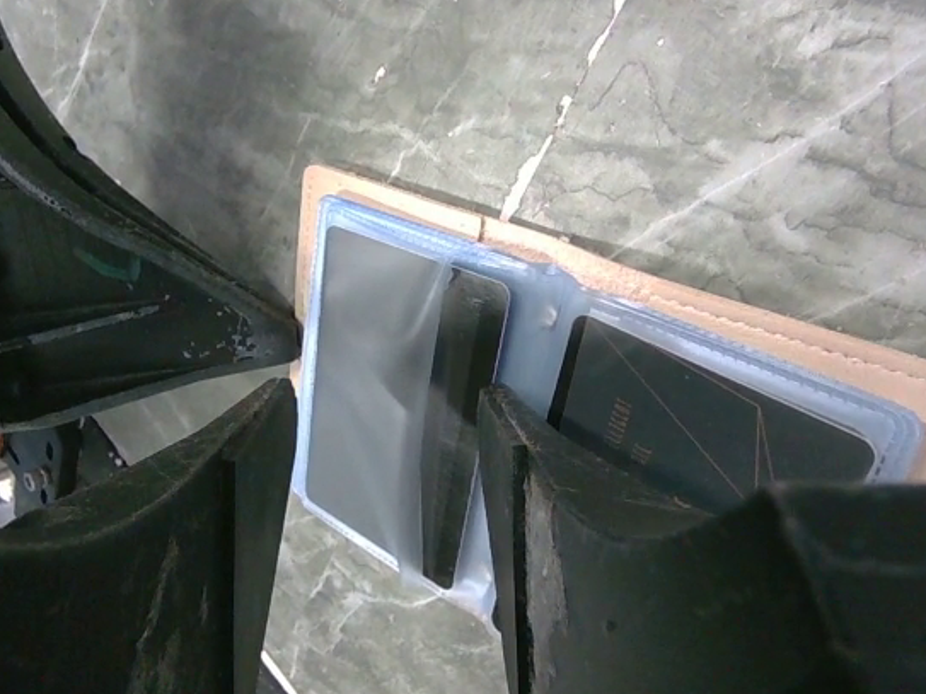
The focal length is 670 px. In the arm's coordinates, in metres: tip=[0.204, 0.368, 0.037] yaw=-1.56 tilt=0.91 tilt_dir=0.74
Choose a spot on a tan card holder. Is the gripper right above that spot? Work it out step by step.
Tan card holder: pixel (901, 377)
Where the gripper would land: (447, 368)
Gap right in the picture ≈ 0.087 m
Gap up in the picture ≈ 0.016 m
Picture right, in the arm's axes = (cos(yaw), sin(yaw)) = (cos(-1.56), sin(-1.56)) = (0.011, -1.000)
Picture up, in the arm's axes = (-sin(yaw), cos(yaw)) = (1.000, 0.011)
Move = gap right × picture right + gap up × picture up = 0.087 × (0.011, -1.000) + 0.016 × (1.000, 0.011) = (0.017, -0.087) m
Goal = tip + move = (0.204, 0.368) + (0.017, -0.087) = (0.221, 0.281) m
Distance to move = √(0.017² + (-0.087)²) = 0.089 m
Lined up (within 0.02 m)? 0.089 ≥ 0.02, so no
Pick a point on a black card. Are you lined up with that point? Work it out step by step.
Black card: pixel (674, 420)
Where the gripper would land: (447, 368)
Gap right in the picture ≈ 0.053 m
Gap up in the picture ≈ 0.000 m
Picture right, in the arm's axes = (cos(yaw), sin(yaw)) = (cos(-1.56), sin(-1.56)) = (0.011, -1.000)
Picture up, in the arm's axes = (-sin(yaw), cos(yaw)) = (1.000, 0.011)
Move = gap right × picture right + gap up × picture up = 0.053 × (0.011, -1.000) + 0.000 × (1.000, 0.011) = (0.001, -0.053) m
Goal = tip + move = (0.204, 0.368) + (0.001, -0.053) = (0.205, 0.315) m
Distance to move = √(0.001² + (-0.053)²) = 0.053 m
Lined up (within 0.02 m)? 0.053 ≥ 0.02, so no
